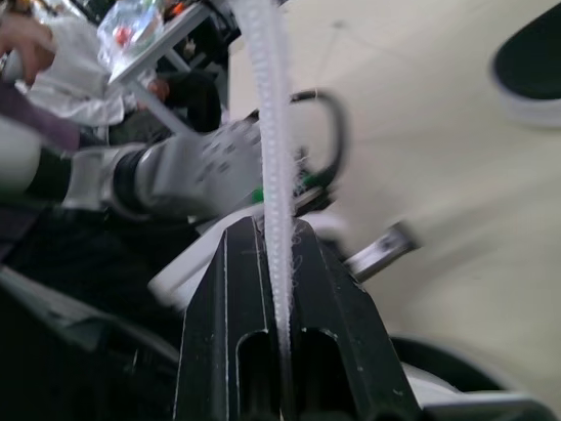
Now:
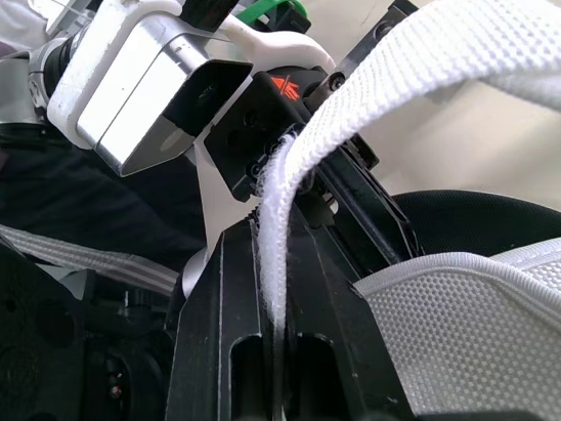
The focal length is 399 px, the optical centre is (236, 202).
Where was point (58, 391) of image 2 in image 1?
out of view
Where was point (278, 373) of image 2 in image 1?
on the gripper
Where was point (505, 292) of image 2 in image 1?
out of view
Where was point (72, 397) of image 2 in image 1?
out of view
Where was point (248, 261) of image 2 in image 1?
on the gripper
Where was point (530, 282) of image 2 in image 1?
out of view
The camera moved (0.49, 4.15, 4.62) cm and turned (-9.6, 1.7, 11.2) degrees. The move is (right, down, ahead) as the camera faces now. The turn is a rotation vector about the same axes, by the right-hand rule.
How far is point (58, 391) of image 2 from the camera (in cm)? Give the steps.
Match in image 1: out of view, so can't triangulate
Estimated depth ≈ 22.6 cm
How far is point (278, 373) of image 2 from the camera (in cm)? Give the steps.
Match in image 1: it moves with the camera, so can't triangulate
Estimated depth ≈ 6.2 cm
